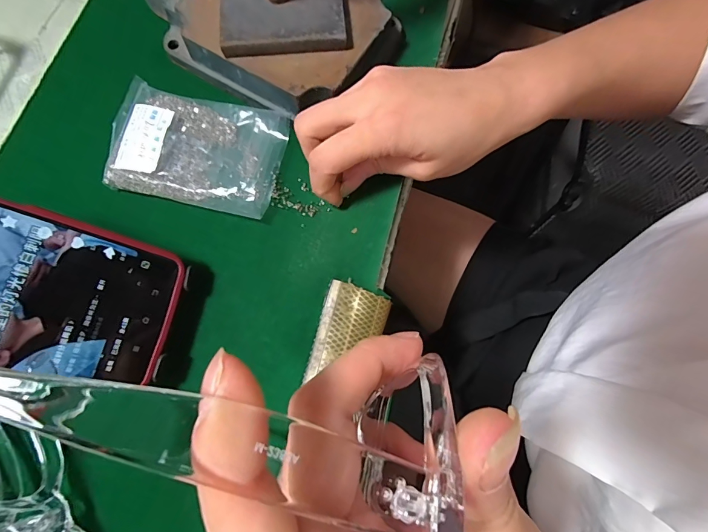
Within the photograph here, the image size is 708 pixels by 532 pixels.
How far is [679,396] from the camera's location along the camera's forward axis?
0.528 feet

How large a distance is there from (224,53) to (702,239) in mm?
286

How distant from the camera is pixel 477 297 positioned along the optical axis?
425 millimetres

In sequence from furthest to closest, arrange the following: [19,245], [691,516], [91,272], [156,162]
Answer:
[156,162] → [91,272] → [19,245] → [691,516]

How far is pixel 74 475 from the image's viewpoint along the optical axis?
215mm

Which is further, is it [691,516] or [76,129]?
[76,129]

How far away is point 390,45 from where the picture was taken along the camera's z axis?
285 mm

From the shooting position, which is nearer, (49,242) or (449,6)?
(49,242)

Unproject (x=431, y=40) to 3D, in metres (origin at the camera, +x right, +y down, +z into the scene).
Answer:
(0.058, -0.170, 0.289)

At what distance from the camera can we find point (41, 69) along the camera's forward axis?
0.284 metres

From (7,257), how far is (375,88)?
0.200 metres

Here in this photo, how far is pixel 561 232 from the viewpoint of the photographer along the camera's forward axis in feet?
2.699

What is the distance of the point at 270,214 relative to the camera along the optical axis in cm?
25.7

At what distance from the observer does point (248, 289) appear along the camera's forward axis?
0.799ft

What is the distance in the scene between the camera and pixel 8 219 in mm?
177

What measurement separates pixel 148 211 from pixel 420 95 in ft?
0.622

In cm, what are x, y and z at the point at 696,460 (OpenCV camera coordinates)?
(13.0, 7.4, 14.5)

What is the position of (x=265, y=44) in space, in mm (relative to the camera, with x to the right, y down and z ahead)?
(-57, -141, 244)

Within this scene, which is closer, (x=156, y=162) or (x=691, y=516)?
(x=691, y=516)

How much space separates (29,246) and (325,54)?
0.200 m

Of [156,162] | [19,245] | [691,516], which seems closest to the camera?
[691,516]

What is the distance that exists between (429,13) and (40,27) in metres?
0.300

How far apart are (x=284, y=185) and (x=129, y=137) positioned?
0.104 metres
